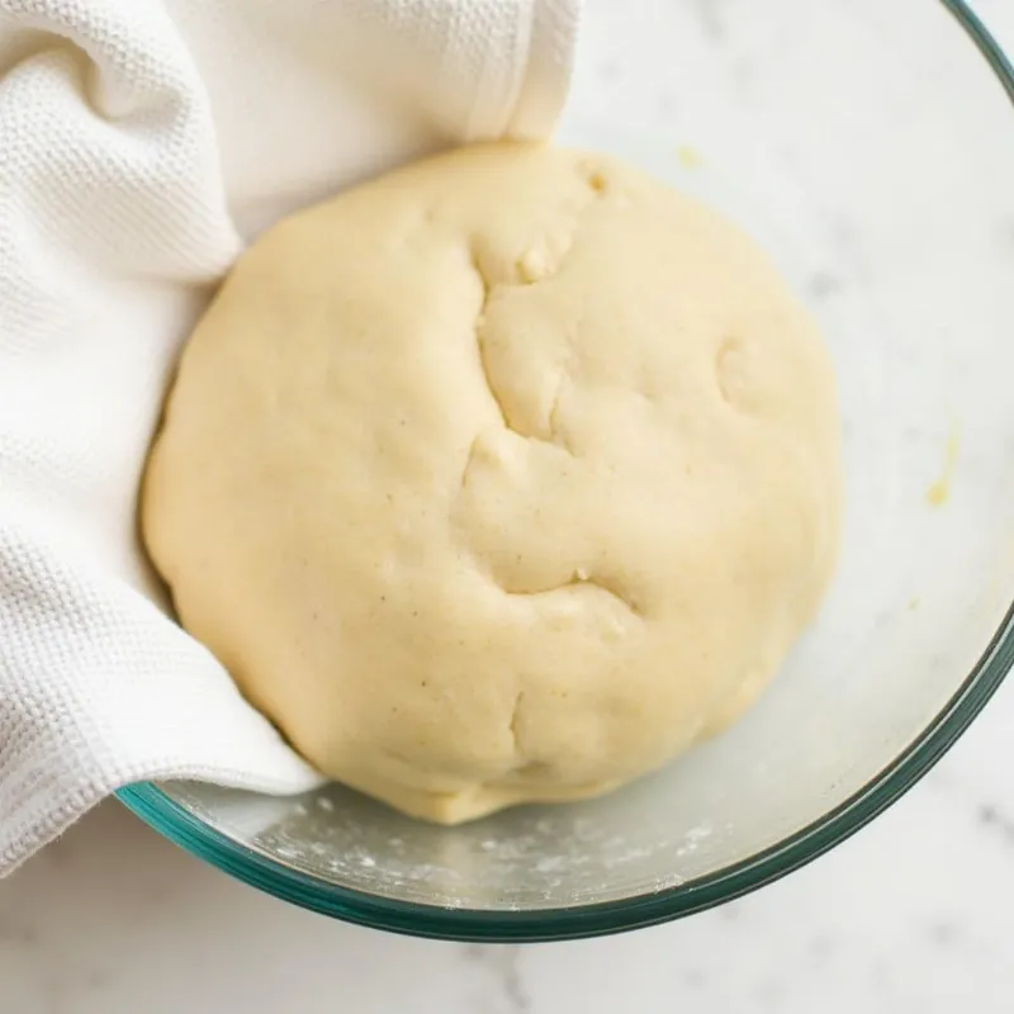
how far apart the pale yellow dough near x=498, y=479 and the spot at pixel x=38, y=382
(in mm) The distance is about 112 millimeters.
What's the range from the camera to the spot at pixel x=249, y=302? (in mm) The depth is 455 millimeters.
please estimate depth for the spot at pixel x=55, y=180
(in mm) I'd estimate 413 millimeters.
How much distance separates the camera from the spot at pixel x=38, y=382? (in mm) The spot at pixel x=38, y=382 sits about 428 millimeters away.
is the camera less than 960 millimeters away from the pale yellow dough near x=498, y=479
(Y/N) Y.
